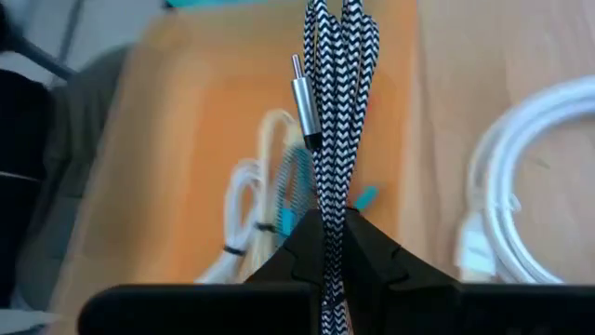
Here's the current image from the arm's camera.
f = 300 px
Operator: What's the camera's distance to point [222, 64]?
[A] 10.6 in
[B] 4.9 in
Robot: A
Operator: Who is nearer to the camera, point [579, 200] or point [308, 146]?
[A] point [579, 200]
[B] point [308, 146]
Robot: B
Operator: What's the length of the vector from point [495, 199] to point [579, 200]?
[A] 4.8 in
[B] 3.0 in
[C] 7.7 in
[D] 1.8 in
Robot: D
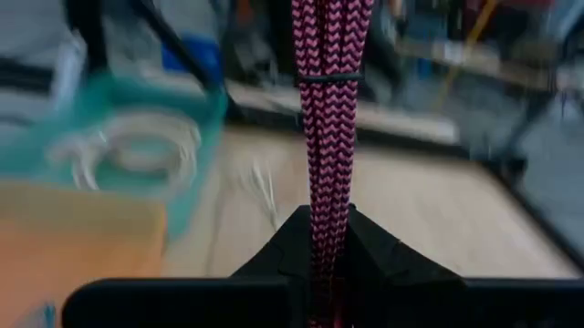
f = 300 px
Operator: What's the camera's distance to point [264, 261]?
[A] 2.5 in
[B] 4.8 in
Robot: A
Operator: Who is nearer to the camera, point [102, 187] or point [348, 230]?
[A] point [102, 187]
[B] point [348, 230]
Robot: B
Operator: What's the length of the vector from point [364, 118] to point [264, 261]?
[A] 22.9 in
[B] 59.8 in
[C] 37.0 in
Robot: A
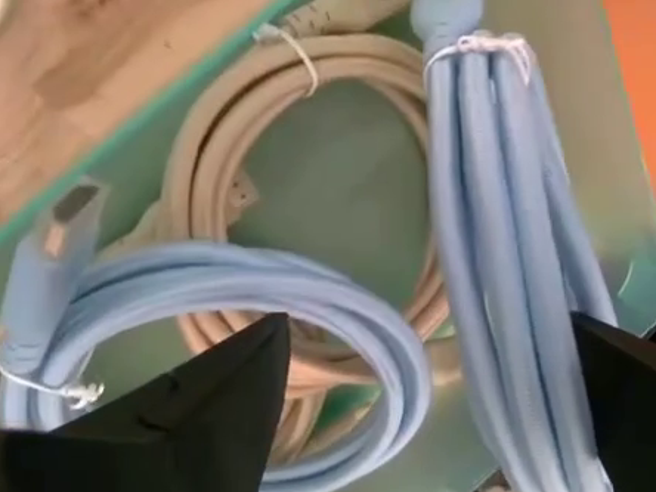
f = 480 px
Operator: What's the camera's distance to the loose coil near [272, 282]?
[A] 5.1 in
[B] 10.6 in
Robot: A
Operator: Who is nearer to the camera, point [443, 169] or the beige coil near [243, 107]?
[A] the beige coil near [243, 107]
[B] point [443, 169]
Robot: B
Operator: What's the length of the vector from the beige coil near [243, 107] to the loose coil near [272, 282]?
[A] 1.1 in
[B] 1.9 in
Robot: B
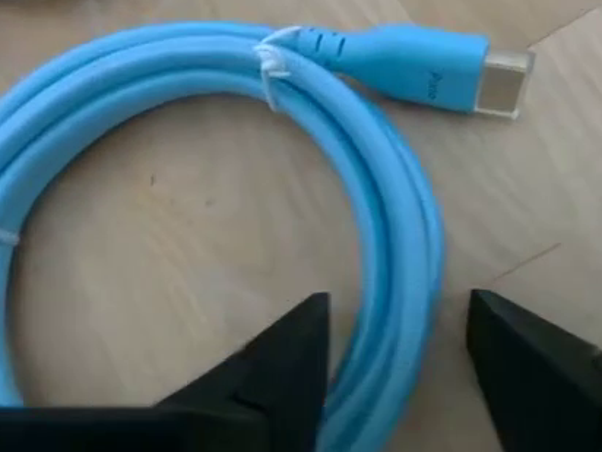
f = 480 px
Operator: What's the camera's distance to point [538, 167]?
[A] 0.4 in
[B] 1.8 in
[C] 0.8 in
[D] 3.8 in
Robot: D
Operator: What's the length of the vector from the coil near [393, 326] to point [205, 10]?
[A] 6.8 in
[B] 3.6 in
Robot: B
